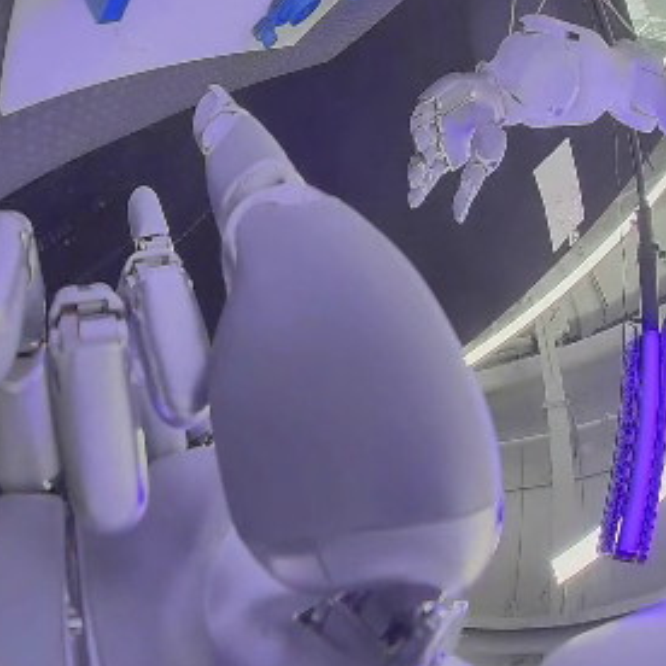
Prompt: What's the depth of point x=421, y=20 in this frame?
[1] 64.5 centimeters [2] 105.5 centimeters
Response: [1] 64.5 centimeters

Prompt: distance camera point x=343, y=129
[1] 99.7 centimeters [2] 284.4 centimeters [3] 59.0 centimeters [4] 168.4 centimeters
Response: [1] 99.7 centimeters

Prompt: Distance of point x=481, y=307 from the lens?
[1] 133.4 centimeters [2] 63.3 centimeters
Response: [1] 133.4 centimeters

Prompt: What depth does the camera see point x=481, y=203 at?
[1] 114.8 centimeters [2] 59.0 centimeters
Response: [1] 114.8 centimeters

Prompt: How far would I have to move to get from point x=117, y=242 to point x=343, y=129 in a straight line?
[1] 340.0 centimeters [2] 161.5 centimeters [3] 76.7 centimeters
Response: [3] 76.7 centimeters

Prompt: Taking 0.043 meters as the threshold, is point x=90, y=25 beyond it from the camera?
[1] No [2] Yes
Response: [2] Yes

